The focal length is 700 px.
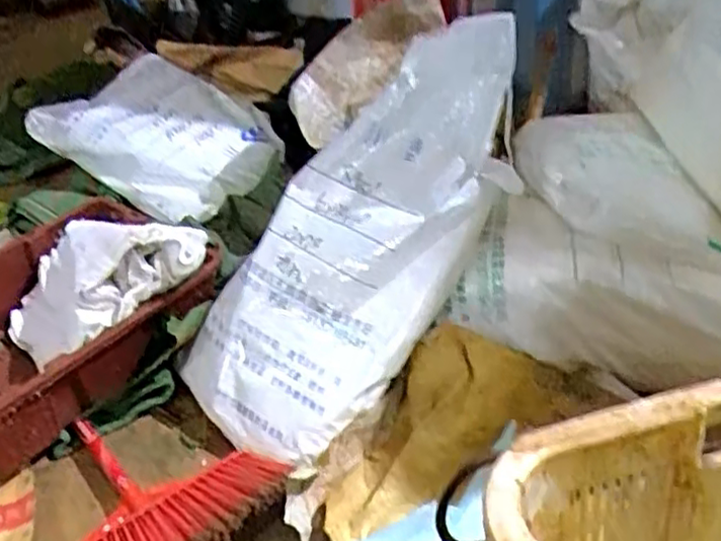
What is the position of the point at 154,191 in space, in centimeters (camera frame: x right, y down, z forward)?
(-47.6, -18.1, 161.3)

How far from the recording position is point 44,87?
2319mm

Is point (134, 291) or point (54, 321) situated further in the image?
point (54, 321)

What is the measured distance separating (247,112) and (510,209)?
0.777m

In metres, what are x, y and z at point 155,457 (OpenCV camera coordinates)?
(-0.308, 0.281, 1.050)

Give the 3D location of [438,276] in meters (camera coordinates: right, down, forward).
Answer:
(0.107, 0.008, 0.951)

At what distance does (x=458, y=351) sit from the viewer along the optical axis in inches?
39.12

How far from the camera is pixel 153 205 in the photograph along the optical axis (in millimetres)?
1540

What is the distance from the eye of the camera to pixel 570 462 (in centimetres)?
51.9

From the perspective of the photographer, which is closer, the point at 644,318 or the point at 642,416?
the point at 642,416

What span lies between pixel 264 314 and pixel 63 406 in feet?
1.102

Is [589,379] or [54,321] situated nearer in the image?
[589,379]

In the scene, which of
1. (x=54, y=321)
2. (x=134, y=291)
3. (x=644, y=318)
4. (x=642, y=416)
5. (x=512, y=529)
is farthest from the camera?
(x=54, y=321)

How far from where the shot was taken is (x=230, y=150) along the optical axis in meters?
1.574

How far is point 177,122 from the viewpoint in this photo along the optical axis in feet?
5.605

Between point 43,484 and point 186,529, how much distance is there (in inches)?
11.37

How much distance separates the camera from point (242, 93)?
1603mm

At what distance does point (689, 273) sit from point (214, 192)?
99.5cm

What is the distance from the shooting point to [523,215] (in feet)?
3.351

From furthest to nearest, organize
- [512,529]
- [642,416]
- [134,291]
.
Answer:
[134,291], [642,416], [512,529]

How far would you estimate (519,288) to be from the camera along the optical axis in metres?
0.940

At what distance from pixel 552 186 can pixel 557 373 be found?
0.860 feet

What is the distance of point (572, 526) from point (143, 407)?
28.81 inches
